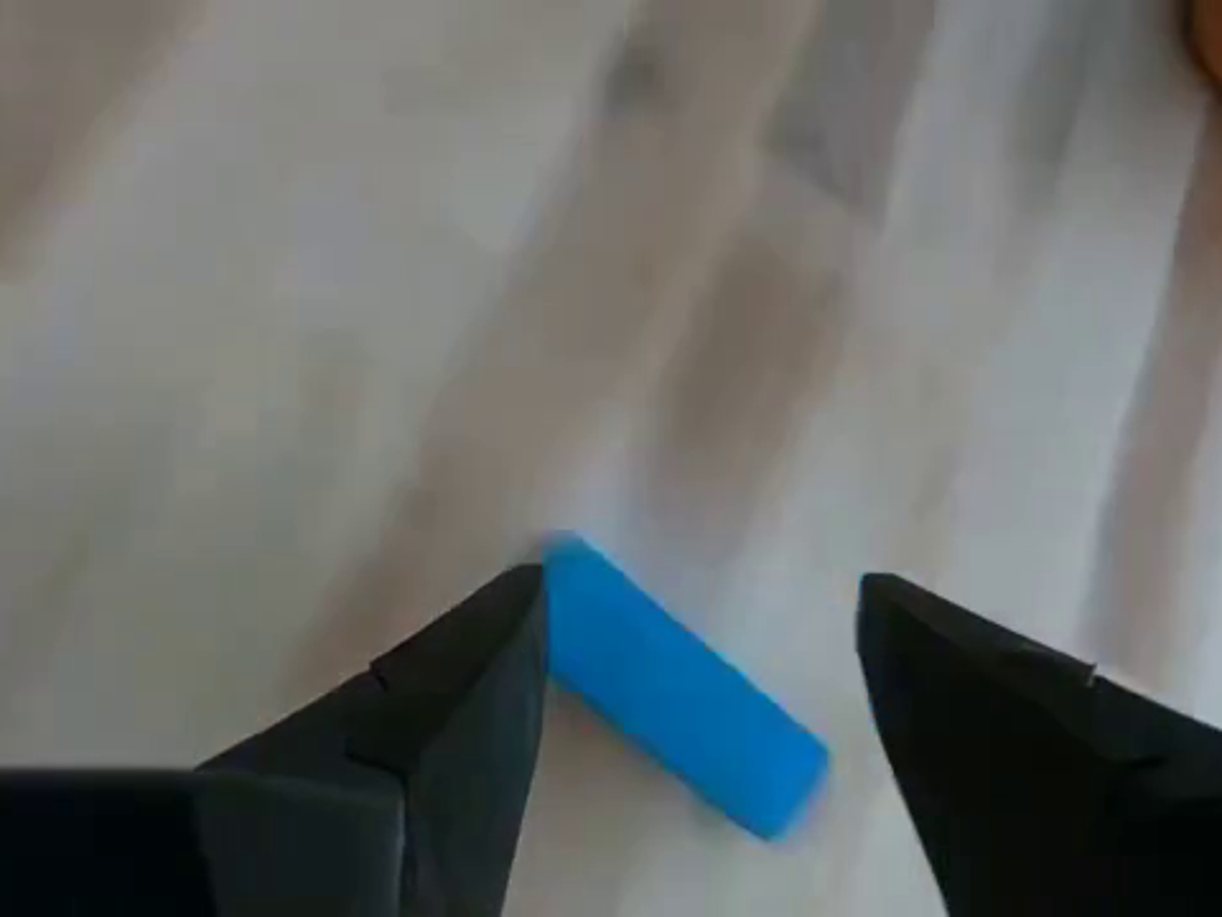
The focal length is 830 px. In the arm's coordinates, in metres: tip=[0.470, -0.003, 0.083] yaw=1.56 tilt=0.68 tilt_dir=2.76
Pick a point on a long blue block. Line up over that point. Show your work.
Long blue block: pixel (675, 689)
Spot straight below the gripper: (594, 638)
Offset right in the image ~ 0.017 m
Offset up in the image ~ -0.011 m
Image right, in the arm's axes = (cos(yaw), sin(yaw)) = (cos(1.56), sin(1.56)) = (0.011, 1.000)
Image up, in the arm's axes = (-sin(yaw), cos(yaw)) = (-1.000, 0.011)
Move = offset right * image right + offset up * image up = 0.017 * (0.011, 1.000) + (-0.011) * (-1.000, 0.011) = (0.011, 0.017) m
Goal = tip + move = (0.470, -0.003) + (0.011, 0.017) = (0.481, 0.014) m
Length of the move = sqrt(0.011**2 + 0.017**2) = 0.02025 m
Already lined up (within 0.02 m)? 0.02025 >= 0.02, so no
